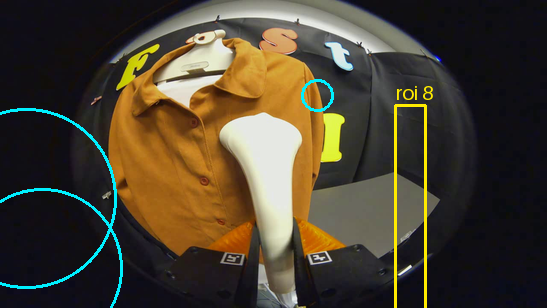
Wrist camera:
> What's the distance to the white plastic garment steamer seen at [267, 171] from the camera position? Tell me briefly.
I'd say 12.2 cm.
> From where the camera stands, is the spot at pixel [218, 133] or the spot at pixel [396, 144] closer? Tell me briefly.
That's the spot at pixel [218, 133].
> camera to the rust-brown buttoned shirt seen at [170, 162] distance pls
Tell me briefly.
The rust-brown buttoned shirt seen at [170, 162] sits about 16.3 cm away.
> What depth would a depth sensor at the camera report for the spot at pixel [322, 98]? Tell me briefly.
Roughly 66.0 cm from the viewpoint.
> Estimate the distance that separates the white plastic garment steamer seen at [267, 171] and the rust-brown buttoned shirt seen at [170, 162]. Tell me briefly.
Straight line: 15.3 cm.
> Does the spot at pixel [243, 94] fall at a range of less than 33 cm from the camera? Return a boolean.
True
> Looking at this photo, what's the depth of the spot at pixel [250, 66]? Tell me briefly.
It's roughly 15.4 cm from the lens.
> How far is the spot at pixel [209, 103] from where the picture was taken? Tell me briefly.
15.7 cm, roughly.
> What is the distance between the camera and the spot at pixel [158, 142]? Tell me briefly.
That's 14.7 cm.
